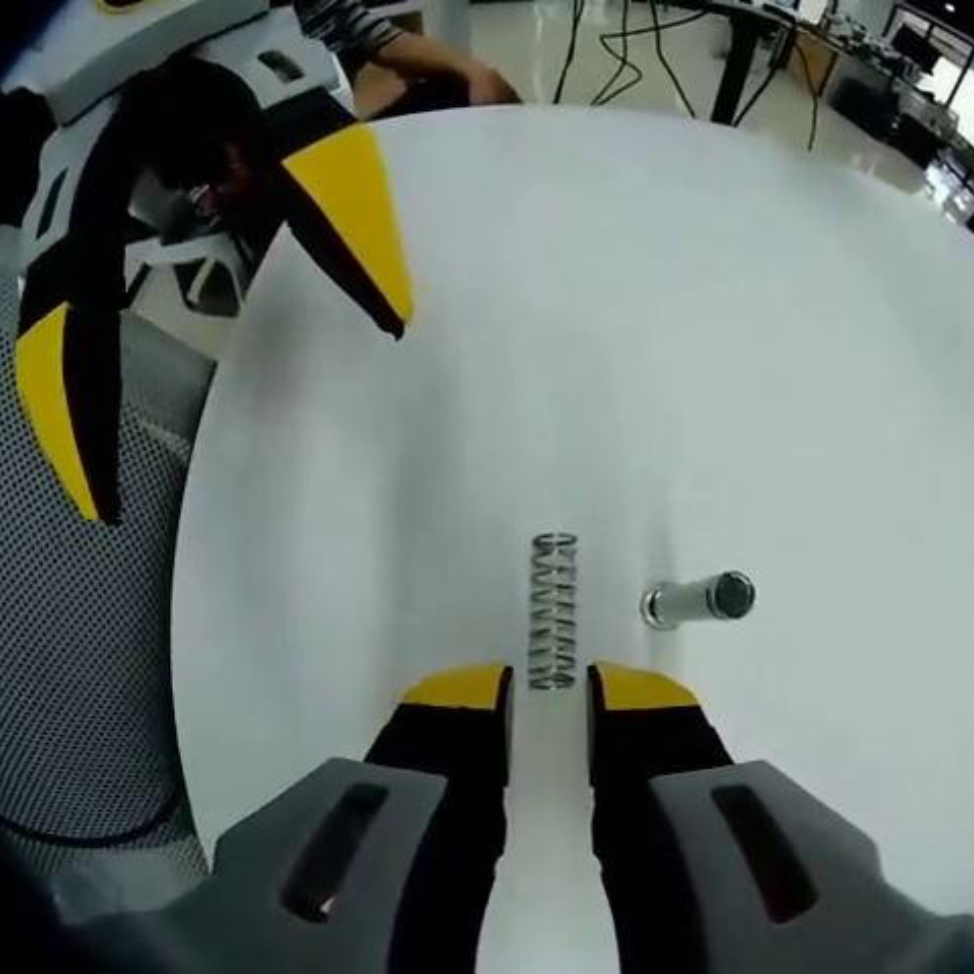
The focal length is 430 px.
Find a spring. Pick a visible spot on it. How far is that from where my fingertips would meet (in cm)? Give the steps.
Where the fingertips would meet: at (547, 680), depth ~ 12.5 cm
Spring: at (550, 650), depth ~ 13.5 cm
Forward = object depth - fingertip depth = 13.5 - 12.5 = 1.0 cm
Right of the fingertips ~ 0.1 cm
Down from the fingertips ~ -0.6 cm
Straight-line distance = sqrt(forward**2 + right**2 + down**2) = sqrt(1.0**2 + 0.1**2 + (-0.6)**2) = 1.2 cm
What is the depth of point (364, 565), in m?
0.14
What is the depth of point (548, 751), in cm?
12.4
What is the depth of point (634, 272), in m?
0.19
